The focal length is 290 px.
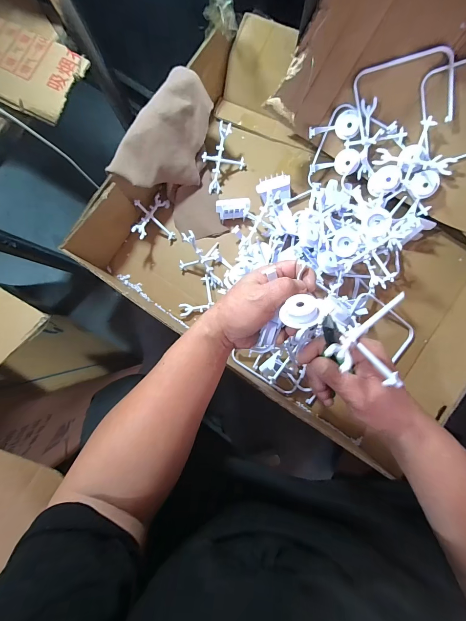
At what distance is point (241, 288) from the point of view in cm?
30.2

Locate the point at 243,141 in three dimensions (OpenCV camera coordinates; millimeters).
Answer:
(20, -326, 558)

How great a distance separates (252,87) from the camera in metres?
0.526

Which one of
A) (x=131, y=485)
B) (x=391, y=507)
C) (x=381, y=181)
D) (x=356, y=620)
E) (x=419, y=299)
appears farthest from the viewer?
(x=419, y=299)

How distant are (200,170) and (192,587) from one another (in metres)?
0.558

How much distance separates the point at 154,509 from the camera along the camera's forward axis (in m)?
0.287

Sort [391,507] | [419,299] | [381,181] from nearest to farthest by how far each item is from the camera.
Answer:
[391,507] → [381,181] → [419,299]

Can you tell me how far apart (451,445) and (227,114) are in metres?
0.615

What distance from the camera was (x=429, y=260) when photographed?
1.743 feet

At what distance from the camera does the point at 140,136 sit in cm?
43.6

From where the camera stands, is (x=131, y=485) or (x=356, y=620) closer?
(x=356, y=620)

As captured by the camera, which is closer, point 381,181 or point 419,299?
point 381,181

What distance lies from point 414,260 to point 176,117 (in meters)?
0.474

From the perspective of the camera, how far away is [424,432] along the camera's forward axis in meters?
0.285

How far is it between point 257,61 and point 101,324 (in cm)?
71.6

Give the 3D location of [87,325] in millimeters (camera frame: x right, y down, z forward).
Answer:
(-421, 43, 838)

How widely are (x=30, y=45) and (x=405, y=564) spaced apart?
0.810m

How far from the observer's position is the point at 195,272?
55.1cm

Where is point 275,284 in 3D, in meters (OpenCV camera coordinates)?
(0.043, -0.026, 0.290)

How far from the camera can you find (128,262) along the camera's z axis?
0.555 meters

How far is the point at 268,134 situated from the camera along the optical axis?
54.8 cm

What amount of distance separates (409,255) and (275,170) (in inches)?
11.55
